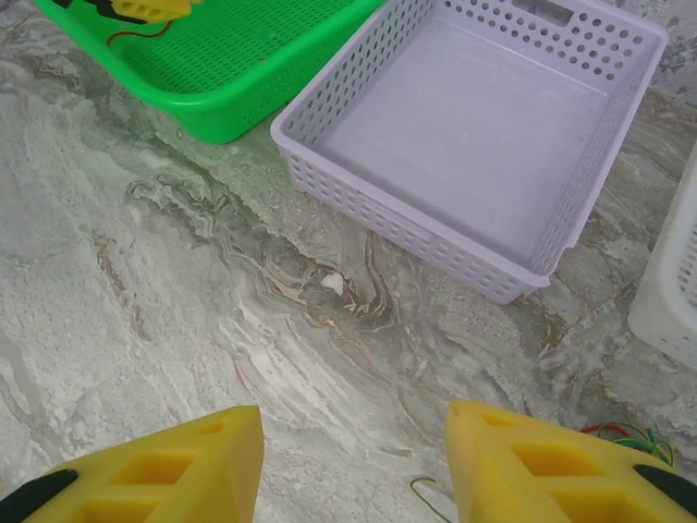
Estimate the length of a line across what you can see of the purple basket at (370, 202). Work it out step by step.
True size ≈ 25.7 cm
Edges: (354, 35), (605, 180)
Apparent size = sqrt((605 - 354)^2 + (180 - 35)^2) = 290 px
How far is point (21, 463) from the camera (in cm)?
31.3
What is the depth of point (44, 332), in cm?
35.3
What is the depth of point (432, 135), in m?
0.455
